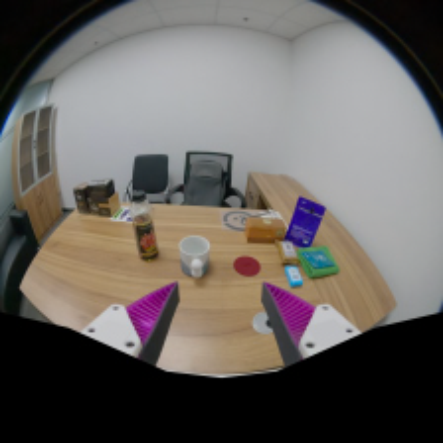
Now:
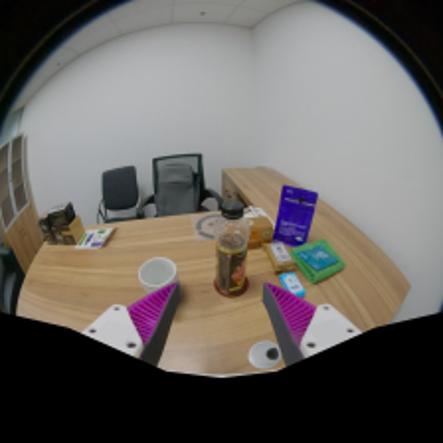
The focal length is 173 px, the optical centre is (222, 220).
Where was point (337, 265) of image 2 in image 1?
[332, 269]
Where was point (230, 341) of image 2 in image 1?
[240, 307]
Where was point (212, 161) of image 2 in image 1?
[241, 163]
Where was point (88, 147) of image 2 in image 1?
[123, 129]
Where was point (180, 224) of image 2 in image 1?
[209, 214]
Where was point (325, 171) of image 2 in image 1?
[339, 189]
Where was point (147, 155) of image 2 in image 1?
[180, 147]
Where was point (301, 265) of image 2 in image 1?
[303, 262]
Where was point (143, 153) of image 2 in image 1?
[176, 144]
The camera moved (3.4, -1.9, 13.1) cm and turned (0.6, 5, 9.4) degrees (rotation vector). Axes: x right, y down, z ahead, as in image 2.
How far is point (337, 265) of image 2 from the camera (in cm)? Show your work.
Same point in image 1: (332, 269)
Lens distortion: too large to triangulate
Depth by eye ≈ 43.1 cm
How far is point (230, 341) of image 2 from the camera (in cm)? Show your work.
Same point in image 1: (240, 307)
Lens distortion: too large to triangulate
Depth by eye ≈ 29.4 cm
